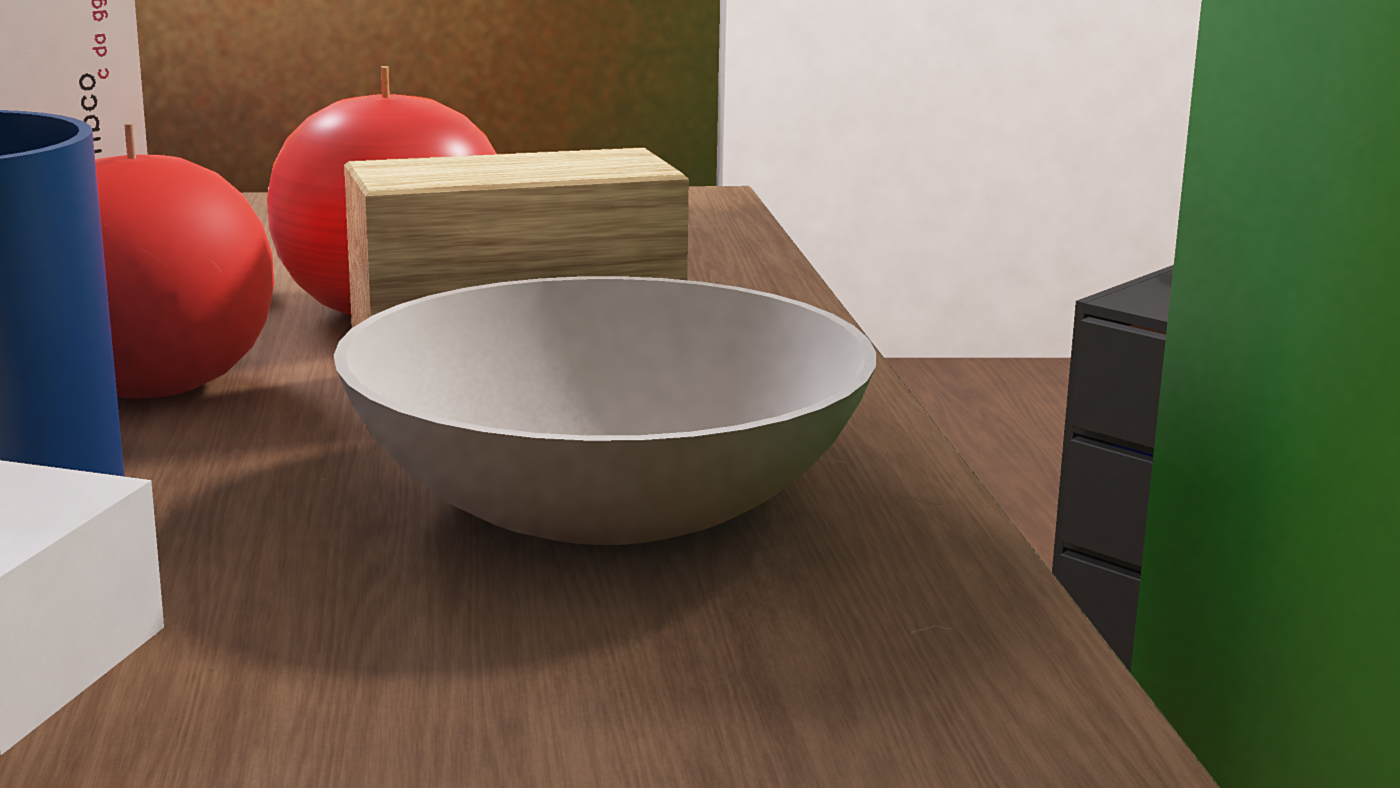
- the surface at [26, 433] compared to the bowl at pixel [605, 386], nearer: The surface at [26, 433].
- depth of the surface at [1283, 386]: 0.785 meters.
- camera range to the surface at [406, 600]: 0.416 meters.
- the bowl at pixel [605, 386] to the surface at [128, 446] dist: 0.135 meters.
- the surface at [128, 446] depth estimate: 0.507 meters.
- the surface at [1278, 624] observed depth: 0.797 meters.
